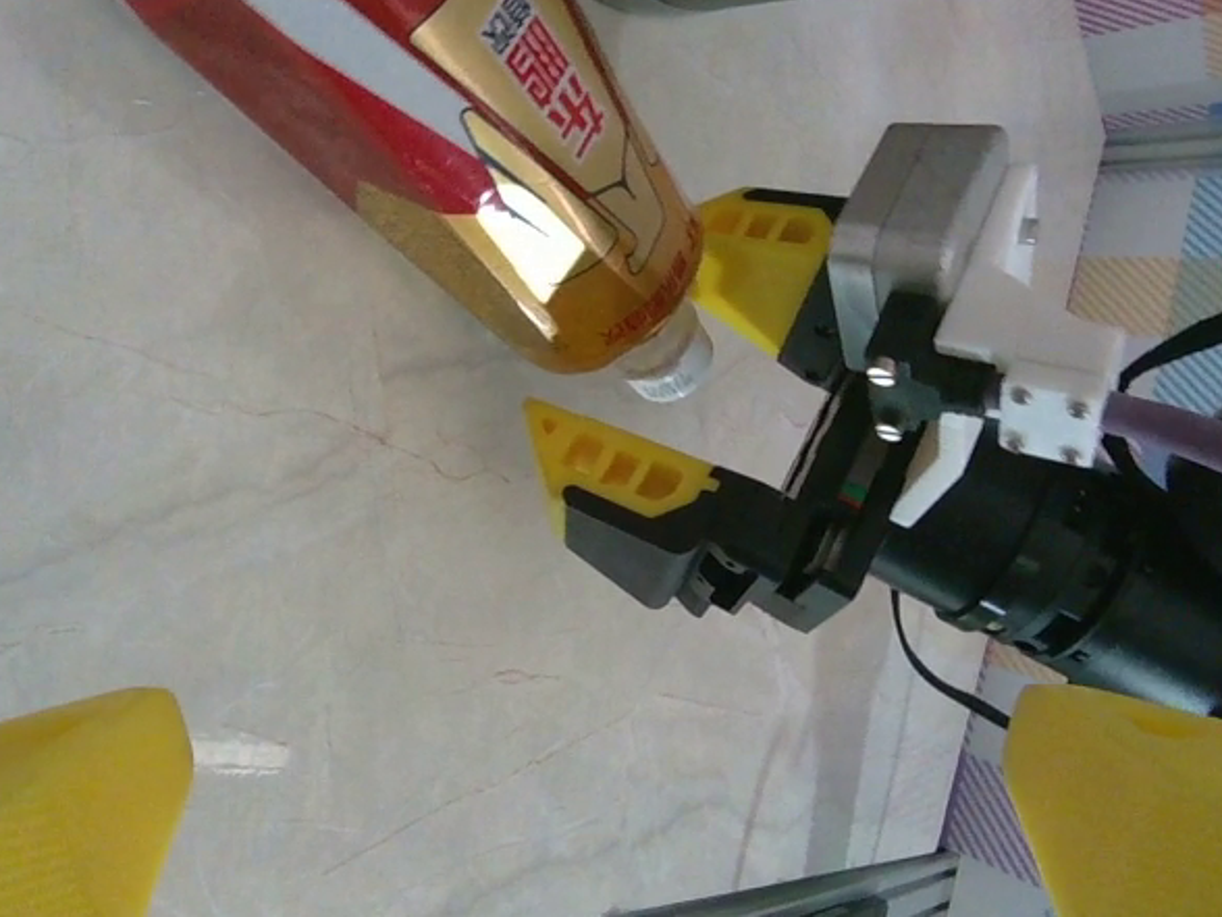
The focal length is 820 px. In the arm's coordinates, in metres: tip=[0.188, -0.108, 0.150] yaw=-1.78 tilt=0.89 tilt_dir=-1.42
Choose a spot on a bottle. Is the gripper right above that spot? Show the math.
Bottle: pixel (456, 148)
Spot straight below the gripper: (129, 515)
Offset right in the image ≈ 0.045 m
Offset up in the image ≈ 0.076 m
Image right, in the arm's axes = (cos(yaw), sin(yaw)) = (cos(-1.78), sin(-1.78)) = (-0.208, -0.978)
Image up, in the arm's axes = (-sin(yaw), cos(yaw)) = (0.978, -0.208)
Move = offset right · image right + offset up · image up = 0.045 · (-0.208, -0.978) + 0.076 · (0.978, -0.208) = (0.065, -0.060) m
Target = tip + move = (0.188, -0.108) + (0.065, -0.060) = (0.253, -0.168) m
Length of the move = √(0.065² + (-0.060)²) = 0.088 m
Lined up (within 0.02 m)? 0.088 ≥ 0.02, so no
